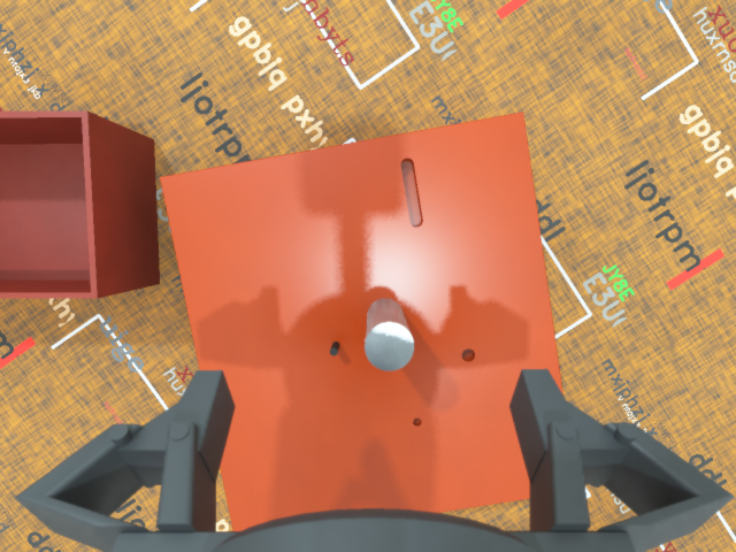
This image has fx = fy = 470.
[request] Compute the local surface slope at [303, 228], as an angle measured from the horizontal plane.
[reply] 0 deg
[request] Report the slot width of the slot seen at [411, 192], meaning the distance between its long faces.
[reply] 0.3 inches
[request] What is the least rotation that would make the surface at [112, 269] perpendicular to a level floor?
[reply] 0 deg
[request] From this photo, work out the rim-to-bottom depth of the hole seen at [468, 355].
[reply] 0.2 inches
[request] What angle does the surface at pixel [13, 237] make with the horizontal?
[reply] 0 deg
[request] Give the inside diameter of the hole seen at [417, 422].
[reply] 0.2 inches
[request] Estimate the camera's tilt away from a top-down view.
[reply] 5 deg
